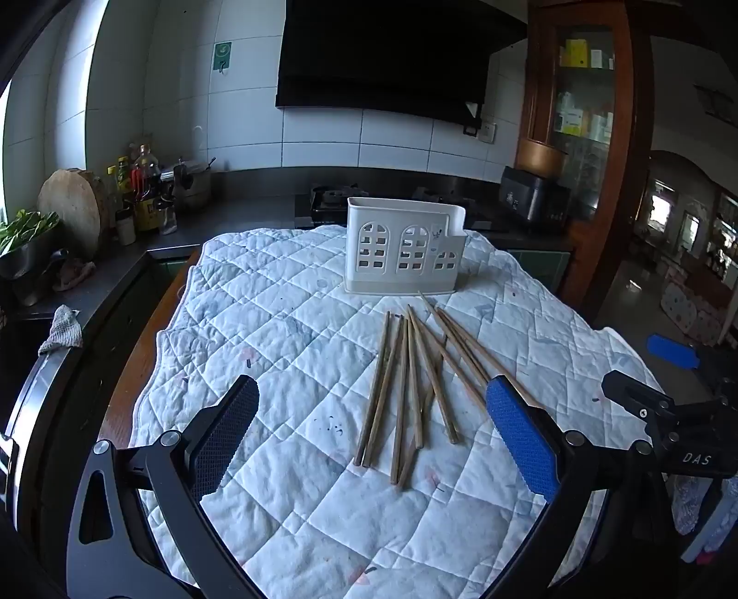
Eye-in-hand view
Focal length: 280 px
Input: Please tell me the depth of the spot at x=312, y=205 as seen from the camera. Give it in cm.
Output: Depth: 89.5 centimetres.
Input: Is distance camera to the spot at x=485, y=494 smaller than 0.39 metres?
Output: yes
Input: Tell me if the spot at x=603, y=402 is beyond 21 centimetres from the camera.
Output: yes
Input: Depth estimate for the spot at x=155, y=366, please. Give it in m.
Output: That's 0.279 metres.
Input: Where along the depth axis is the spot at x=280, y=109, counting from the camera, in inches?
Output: It's about 36.4 inches away.
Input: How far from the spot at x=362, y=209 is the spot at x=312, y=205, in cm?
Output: Roughly 57.2 centimetres.
